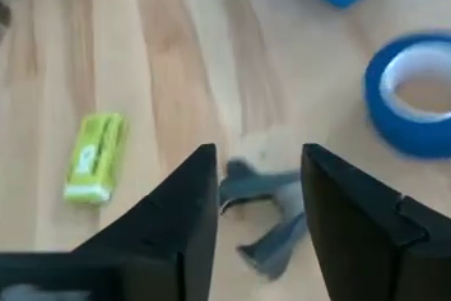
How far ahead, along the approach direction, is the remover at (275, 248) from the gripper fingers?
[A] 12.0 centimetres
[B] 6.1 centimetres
B
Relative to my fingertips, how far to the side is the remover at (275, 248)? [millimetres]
11 millimetres right.
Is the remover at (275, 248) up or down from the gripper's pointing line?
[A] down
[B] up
A
